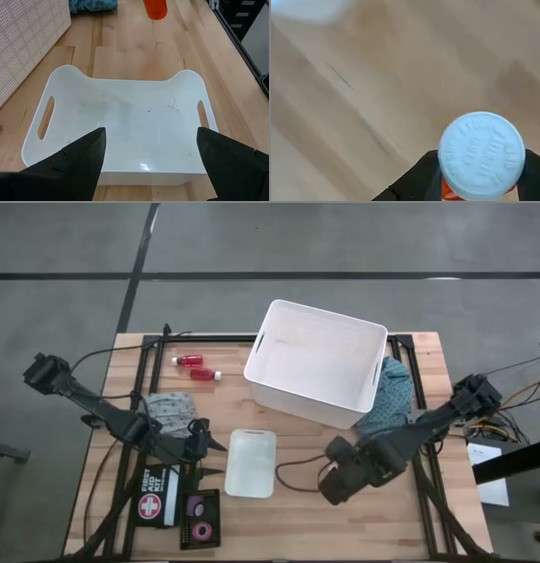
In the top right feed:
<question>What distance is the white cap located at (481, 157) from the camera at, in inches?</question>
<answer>3.6 inches</answer>
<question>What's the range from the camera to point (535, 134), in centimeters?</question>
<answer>23.1 centimeters</answer>
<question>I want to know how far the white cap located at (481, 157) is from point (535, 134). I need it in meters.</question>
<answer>0.164 meters</answer>
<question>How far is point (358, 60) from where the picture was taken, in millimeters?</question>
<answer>281 millimeters</answer>
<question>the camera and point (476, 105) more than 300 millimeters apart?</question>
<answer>Nope</answer>
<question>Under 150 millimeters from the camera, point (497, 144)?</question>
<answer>Yep</answer>
